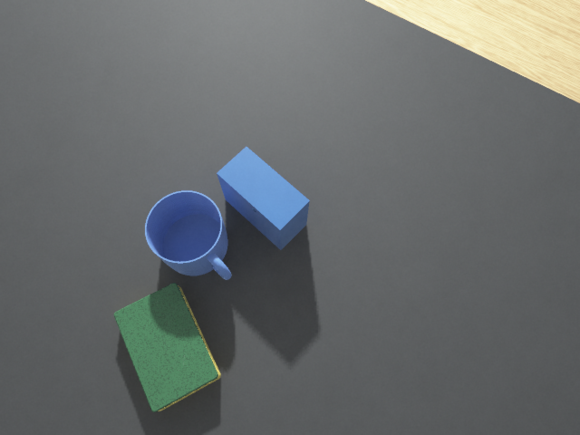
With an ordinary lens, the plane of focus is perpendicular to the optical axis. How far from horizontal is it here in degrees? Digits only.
21
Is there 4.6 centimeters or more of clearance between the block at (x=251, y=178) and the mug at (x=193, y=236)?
No
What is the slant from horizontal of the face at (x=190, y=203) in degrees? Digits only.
89
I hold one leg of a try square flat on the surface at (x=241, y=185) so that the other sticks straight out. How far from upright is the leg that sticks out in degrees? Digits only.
0
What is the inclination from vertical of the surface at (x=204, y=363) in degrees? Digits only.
90
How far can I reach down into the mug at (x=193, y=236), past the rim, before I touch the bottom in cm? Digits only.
6.3
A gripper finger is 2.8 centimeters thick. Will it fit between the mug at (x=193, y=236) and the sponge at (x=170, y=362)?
No
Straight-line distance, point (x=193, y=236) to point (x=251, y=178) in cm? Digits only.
11.2
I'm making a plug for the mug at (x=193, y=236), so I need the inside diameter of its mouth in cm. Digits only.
7.9
